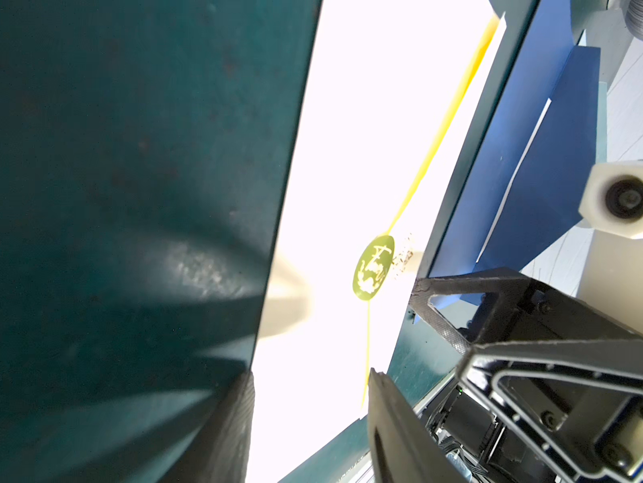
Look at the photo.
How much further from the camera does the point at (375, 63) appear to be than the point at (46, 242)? ~1.5 inches.
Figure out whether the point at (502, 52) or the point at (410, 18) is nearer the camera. The point at (410, 18).
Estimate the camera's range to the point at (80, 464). ~2.6 inches.
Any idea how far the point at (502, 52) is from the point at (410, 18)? ~3.5 inches.
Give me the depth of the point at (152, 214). ~2.2 inches.
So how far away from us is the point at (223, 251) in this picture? ~2.8 inches.
